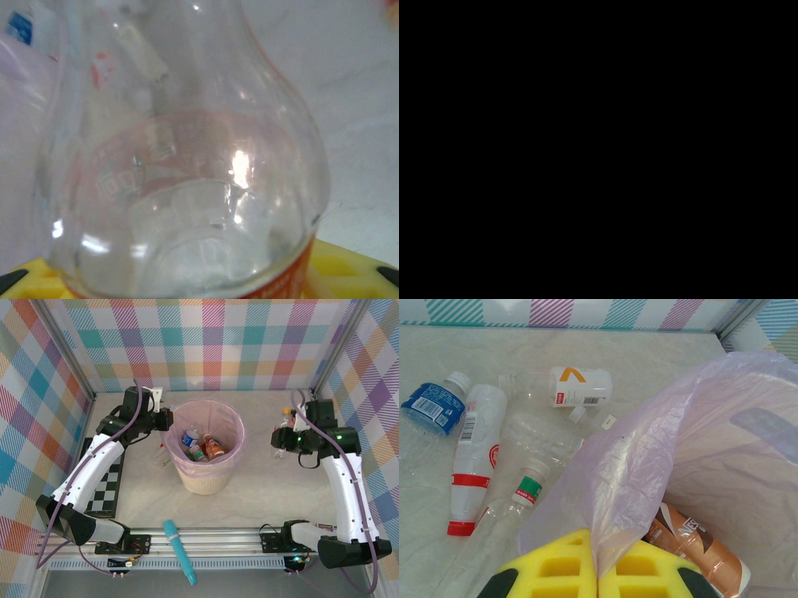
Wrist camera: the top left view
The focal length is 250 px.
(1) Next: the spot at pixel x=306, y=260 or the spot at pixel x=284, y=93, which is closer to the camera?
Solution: spot at pixel x=306, y=260
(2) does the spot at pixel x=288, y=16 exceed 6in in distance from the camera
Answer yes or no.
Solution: Yes
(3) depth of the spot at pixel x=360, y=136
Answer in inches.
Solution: 12.5
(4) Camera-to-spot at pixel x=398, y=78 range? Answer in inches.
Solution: 12.1
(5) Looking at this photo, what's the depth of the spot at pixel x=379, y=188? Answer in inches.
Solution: 12.0
